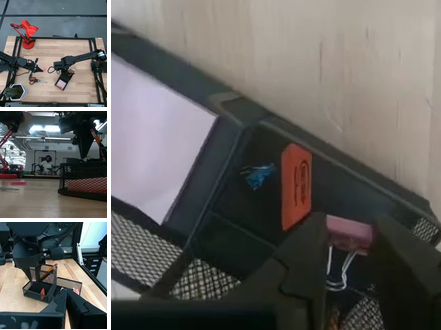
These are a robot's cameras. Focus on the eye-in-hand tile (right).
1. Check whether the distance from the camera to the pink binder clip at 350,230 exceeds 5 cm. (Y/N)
Y
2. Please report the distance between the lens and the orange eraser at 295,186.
around 17.9 cm
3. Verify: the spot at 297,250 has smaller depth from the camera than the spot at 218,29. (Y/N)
Y
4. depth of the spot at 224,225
around 21.4 cm
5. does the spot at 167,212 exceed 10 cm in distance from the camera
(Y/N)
Y
